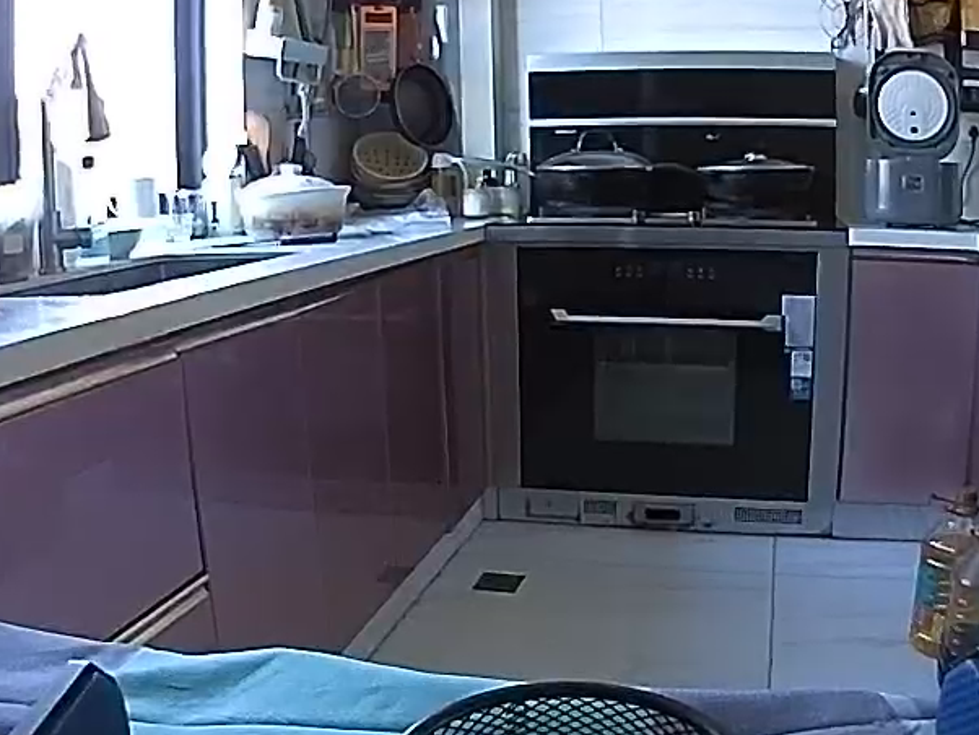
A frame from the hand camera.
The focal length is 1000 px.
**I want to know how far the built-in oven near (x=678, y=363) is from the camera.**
250.5 cm

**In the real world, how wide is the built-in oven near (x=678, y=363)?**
82.2 cm

